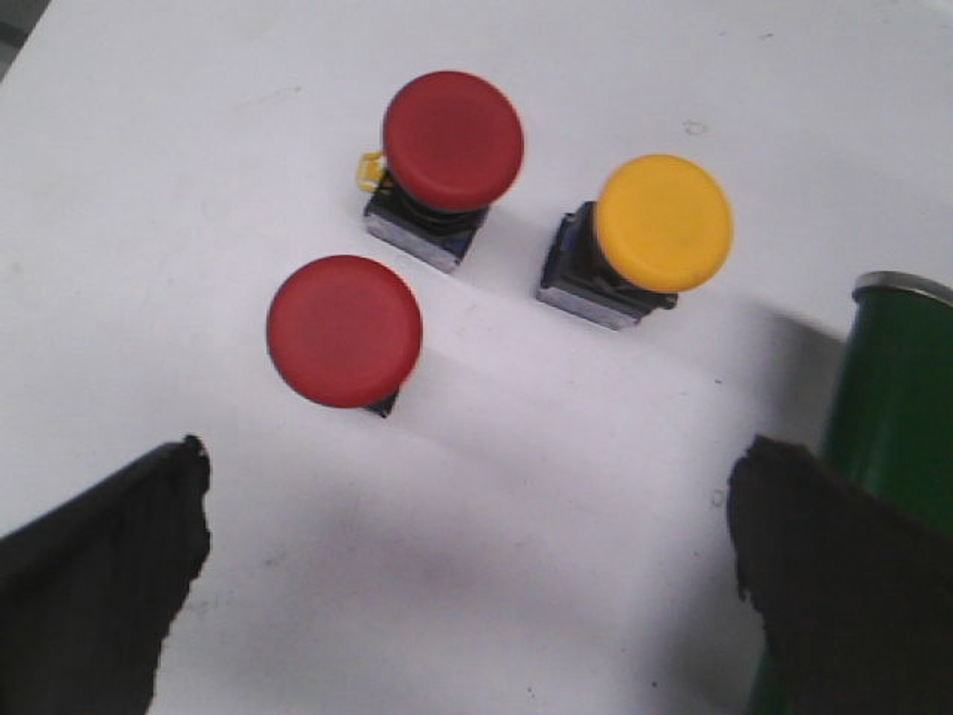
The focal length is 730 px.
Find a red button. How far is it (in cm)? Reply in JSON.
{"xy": [346, 326], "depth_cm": 18.0}
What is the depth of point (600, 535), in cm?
25.4
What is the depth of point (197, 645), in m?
0.230
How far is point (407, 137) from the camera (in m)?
0.190
